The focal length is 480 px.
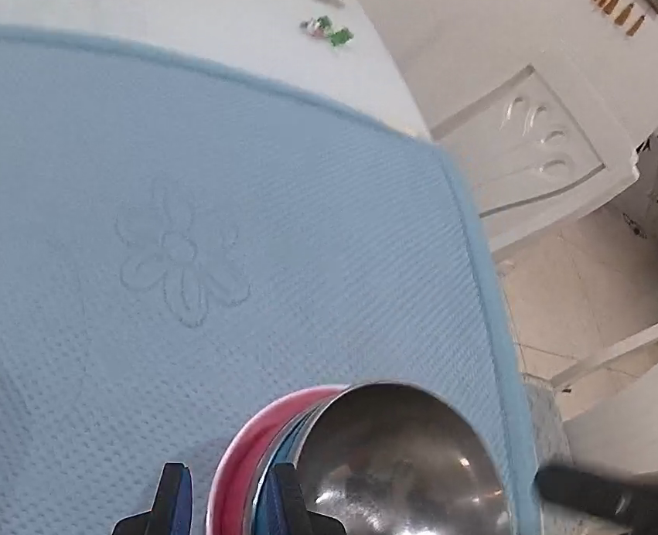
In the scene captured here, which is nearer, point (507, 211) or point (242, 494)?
point (242, 494)

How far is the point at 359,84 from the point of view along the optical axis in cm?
58.2

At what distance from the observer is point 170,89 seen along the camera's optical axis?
1.291 feet

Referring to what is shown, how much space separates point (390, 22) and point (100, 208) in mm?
928

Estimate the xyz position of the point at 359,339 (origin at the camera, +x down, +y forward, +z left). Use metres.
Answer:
(0.049, 0.323, -0.021)

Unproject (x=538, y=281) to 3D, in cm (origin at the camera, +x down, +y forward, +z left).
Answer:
(2.5, 194.5, -92.1)

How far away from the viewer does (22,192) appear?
0.865 ft

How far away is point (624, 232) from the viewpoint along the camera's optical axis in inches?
128.59

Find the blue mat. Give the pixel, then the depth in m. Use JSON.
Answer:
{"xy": [76, 150], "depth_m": 0.305}

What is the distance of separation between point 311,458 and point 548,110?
790 millimetres

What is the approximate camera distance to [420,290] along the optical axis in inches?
15.20

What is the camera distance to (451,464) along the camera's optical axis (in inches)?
6.91

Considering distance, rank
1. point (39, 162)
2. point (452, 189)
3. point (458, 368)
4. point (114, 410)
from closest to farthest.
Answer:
point (114, 410)
point (39, 162)
point (458, 368)
point (452, 189)

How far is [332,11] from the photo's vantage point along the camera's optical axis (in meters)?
0.749

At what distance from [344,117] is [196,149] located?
190 mm

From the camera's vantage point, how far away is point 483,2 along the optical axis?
3.118 ft

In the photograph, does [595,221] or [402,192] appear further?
[595,221]

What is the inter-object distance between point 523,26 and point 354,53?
0.637m
